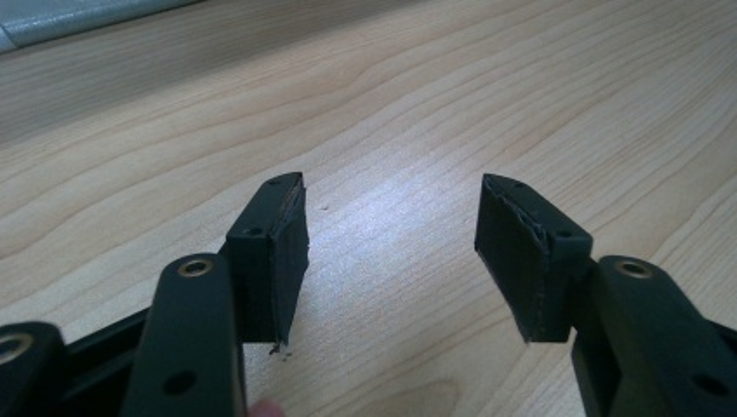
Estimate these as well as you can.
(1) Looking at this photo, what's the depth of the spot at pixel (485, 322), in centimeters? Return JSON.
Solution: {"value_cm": 13.2}
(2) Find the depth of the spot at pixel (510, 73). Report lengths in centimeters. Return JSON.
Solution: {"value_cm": 19.2}
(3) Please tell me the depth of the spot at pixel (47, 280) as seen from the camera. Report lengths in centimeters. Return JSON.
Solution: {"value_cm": 11.6}
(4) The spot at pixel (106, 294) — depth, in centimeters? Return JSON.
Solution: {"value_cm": 11.7}
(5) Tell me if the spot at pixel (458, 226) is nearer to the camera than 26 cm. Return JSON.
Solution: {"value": true}
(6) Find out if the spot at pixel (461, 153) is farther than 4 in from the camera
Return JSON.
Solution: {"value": true}
